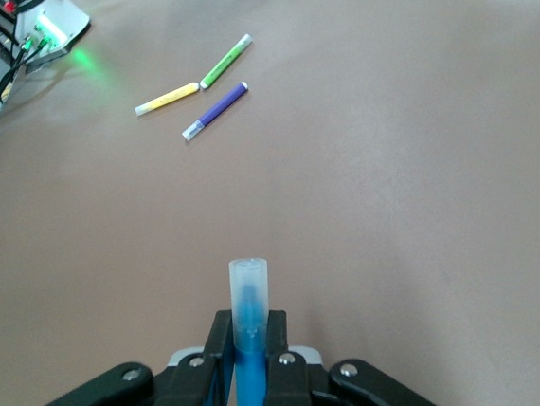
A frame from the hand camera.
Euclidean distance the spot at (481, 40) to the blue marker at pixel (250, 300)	48.7 centimetres
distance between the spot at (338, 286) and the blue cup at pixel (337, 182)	not found
